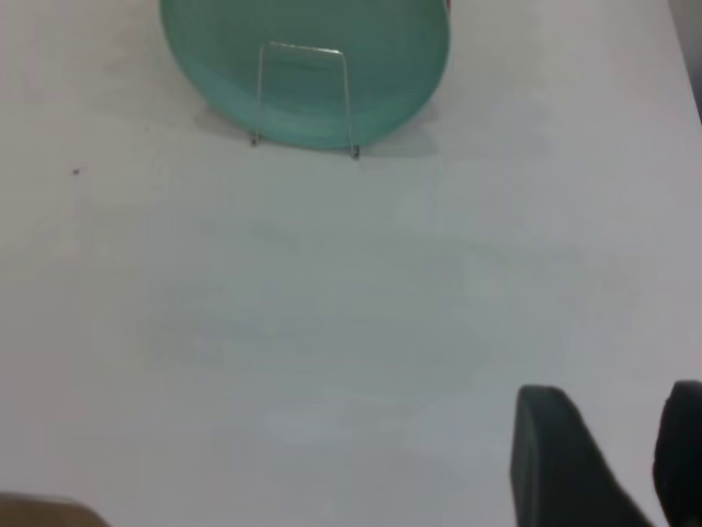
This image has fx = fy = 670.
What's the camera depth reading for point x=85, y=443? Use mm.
420mm.
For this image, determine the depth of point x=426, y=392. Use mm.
Its depth is about 449mm.
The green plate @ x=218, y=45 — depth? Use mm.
It's about 536mm away.
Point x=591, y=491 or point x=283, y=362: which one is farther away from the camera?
Point x=283, y=362 is more distant.
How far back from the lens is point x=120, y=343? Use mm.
I'd estimate 455mm.
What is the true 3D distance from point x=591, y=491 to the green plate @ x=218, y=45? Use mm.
I'd say 510mm.
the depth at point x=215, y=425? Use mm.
Its depth is about 429mm.
